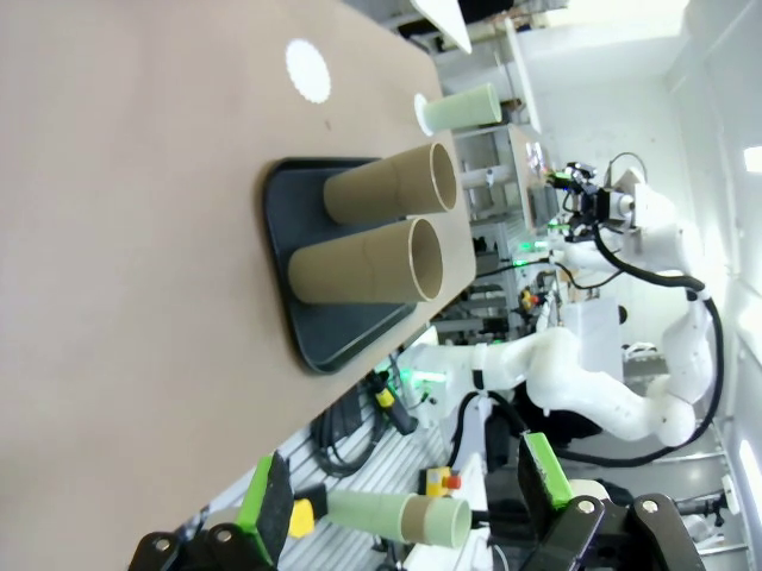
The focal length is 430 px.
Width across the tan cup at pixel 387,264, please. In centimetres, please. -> ~7.1 cm
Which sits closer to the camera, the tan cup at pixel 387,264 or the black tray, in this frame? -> The tan cup
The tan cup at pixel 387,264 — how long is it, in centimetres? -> ~16.7 cm
